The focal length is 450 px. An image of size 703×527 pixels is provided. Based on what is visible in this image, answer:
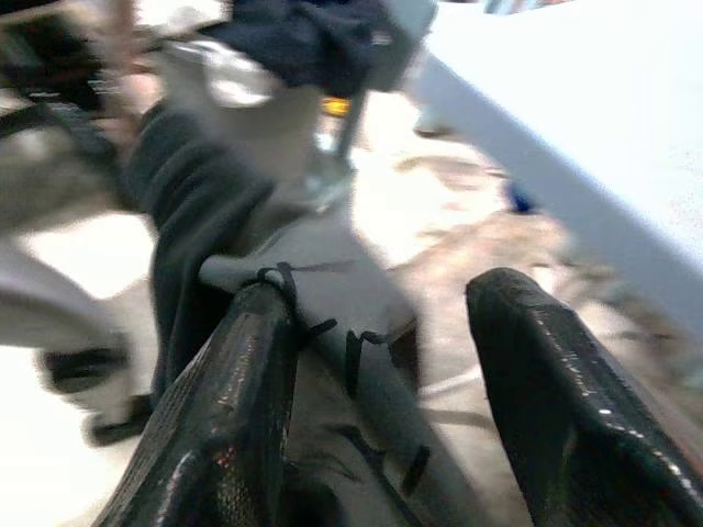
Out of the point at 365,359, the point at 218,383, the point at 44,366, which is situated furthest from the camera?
the point at 44,366

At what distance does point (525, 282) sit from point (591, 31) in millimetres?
388

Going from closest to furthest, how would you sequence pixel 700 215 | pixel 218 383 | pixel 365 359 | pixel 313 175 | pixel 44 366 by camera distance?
pixel 218 383 → pixel 365 359 → pixel 700 215 → pixel 44 366 → pixel 313 175

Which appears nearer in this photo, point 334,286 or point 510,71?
point 334,286

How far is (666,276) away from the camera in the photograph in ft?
0.764

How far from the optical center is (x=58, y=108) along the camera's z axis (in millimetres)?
932

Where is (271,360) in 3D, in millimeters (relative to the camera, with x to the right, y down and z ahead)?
(-12, 16, 69)

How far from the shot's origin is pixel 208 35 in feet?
1.651

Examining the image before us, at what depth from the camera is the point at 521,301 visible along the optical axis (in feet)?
0.260

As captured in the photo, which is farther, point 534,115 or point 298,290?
point 534,115

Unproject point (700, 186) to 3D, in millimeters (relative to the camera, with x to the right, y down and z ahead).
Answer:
(220, -45, 279)

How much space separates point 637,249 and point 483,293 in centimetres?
19.6

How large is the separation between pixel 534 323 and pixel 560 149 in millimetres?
229

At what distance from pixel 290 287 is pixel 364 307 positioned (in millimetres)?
17

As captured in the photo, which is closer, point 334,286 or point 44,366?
point 334,286

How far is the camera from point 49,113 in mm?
941

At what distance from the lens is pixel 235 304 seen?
7.9 cm

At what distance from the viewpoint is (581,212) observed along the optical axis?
0.252 meters

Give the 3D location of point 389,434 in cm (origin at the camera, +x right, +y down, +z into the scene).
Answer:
(0.8, 3.6, 9.0)

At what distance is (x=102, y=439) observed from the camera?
78.6cm

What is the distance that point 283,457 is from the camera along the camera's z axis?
0.071 m

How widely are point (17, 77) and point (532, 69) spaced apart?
0.995 meters

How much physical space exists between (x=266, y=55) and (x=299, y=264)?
0.501 meters
